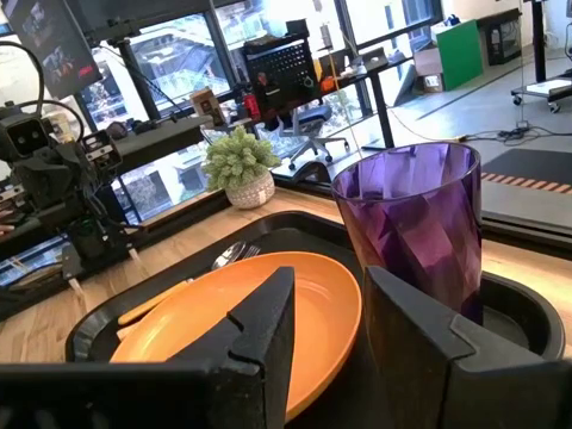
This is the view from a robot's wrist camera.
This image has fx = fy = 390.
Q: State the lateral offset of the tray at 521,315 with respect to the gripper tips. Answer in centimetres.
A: For the tray at 521,315: 16.6 centimetres to the right.
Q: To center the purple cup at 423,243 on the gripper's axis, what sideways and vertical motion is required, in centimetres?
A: The in-plane displacement from the gripper axis to the purple cup at 423,243 amounts to 6.0 centimetres to the right and 3.5 centimetres down.
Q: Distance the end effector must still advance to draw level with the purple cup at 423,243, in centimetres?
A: Approximately 10.1 centimetres.
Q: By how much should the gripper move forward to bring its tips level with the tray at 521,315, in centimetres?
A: I'd say 16.2 centimetres.
